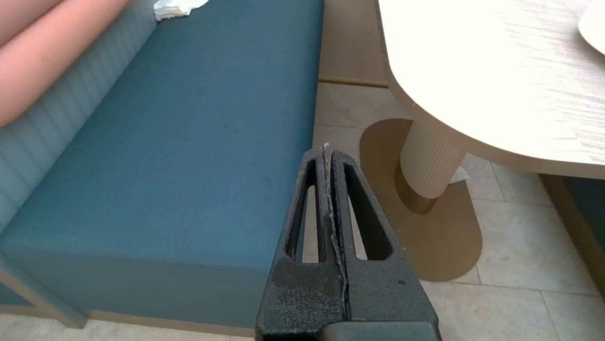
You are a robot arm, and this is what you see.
Of the point at (77, 54) and the point at (598, 320), the one in front from the camera's view is the point at (77, 54).
Between the point at (160, 258) and the point at (315, 5), the lens is nearest to the point at (160, 258).
The difference in camera distance, the point at (122, 219) minus the point at (408, 95), is 18.9 cm.
Looking through the camera, the point at (149, 3) is about 102.8 cm away.
In the real scene, the point at (315, 5) and the point at (598, 320) are separated by 131.4 cm, point to point.
